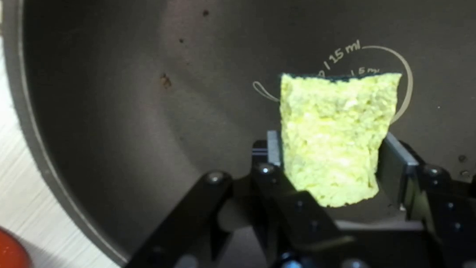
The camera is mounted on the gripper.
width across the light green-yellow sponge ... 0.048m
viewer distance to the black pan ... 0.170m
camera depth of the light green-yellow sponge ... 0.146m
